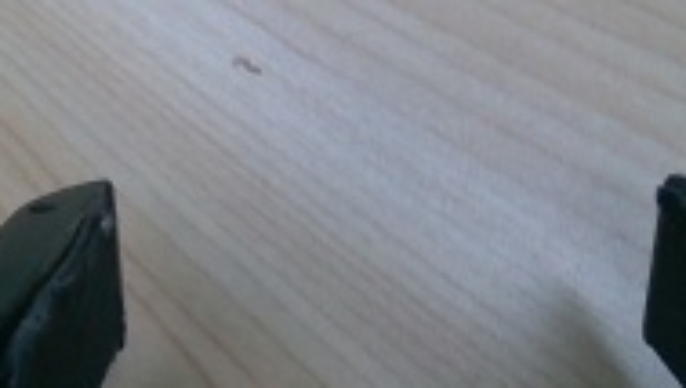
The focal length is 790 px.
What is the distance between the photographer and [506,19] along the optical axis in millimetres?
134

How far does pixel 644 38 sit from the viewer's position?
0.133m

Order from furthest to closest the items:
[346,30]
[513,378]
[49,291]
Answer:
1. [346,30]
2. [513,378]
3. [49,291]

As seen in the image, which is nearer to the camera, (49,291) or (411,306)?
(49,291)

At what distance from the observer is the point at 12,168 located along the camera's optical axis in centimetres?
12.1

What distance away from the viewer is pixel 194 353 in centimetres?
11.2

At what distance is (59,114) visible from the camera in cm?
12.5

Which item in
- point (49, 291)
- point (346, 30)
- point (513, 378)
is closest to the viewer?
point (49, 291)

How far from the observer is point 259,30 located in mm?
132

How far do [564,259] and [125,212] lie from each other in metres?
0.066

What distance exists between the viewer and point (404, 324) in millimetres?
114

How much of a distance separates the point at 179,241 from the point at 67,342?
1.75 inches

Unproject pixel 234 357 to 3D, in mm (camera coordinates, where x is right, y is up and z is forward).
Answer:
(-15, -23, 112)

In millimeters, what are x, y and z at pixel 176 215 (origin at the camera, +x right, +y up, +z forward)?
(-25, -3, 119)

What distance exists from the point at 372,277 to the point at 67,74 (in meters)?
0.060

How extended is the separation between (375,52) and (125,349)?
6.1 cm

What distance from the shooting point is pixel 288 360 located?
0.366 feet

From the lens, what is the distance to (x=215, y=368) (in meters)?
0.111

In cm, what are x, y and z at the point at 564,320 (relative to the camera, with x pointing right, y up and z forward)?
(3.2, -1.8, 11.5)

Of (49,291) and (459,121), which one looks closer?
(49,291)

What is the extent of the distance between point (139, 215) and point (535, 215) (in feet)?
0.197

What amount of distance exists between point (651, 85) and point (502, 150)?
0.093 feet

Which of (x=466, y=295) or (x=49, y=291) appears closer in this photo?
(x=49, y=291)
